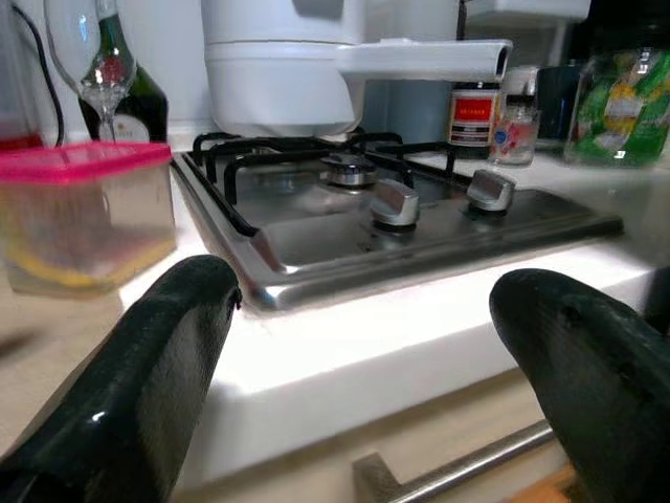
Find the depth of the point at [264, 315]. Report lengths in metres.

0.197 metres

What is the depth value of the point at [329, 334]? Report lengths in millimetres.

183 millimetres

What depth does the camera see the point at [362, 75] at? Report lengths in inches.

17.6 inches

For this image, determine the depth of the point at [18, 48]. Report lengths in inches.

17.6 inches

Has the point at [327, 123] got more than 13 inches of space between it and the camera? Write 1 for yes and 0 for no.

1

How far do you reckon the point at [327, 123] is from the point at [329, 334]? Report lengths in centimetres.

33.2 centimetres

